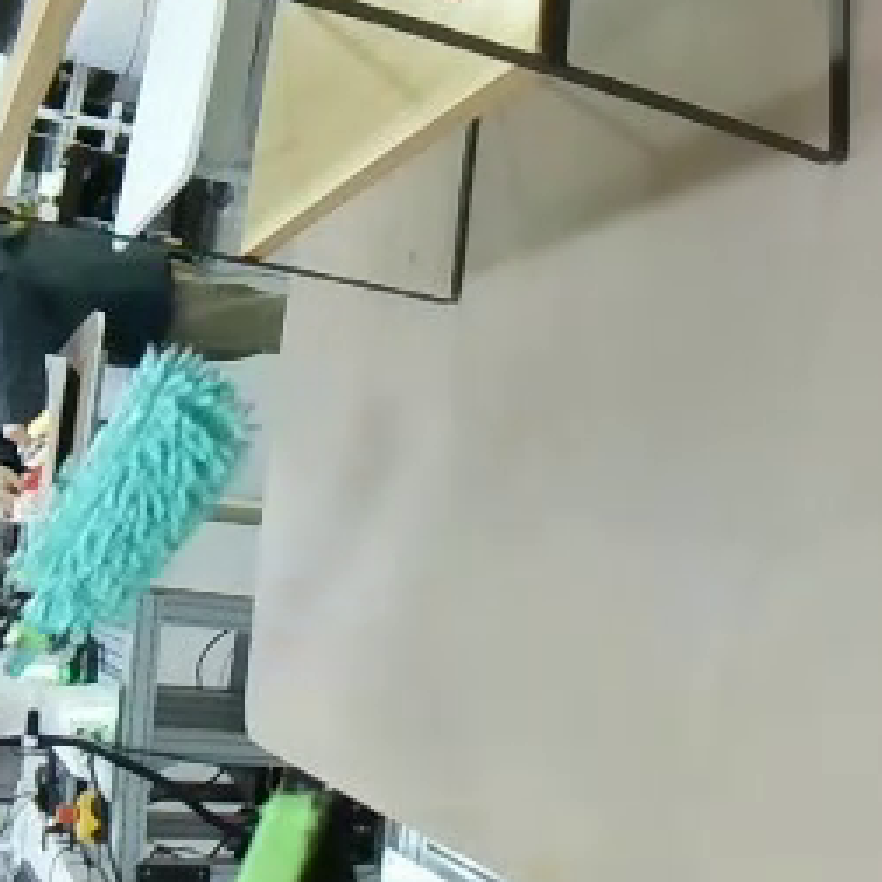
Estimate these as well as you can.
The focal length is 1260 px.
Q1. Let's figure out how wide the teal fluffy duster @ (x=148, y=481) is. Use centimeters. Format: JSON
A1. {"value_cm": 10.0}

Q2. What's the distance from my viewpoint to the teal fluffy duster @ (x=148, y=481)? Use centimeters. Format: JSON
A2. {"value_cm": 90.1}

